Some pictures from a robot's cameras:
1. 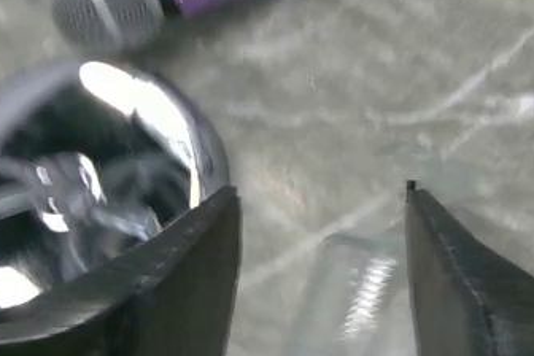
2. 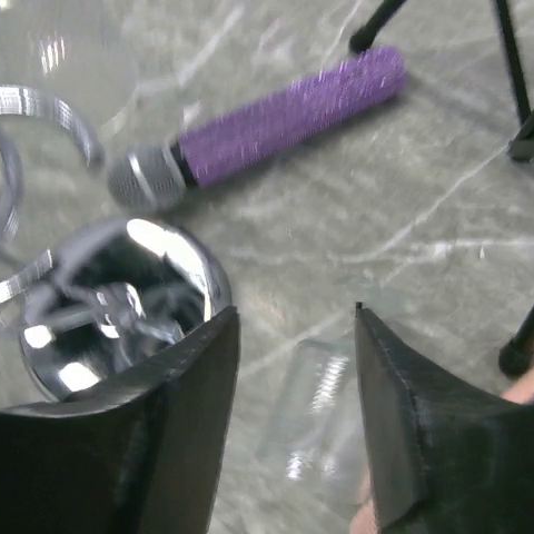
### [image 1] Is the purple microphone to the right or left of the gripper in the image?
Left

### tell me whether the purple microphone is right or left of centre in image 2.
Left

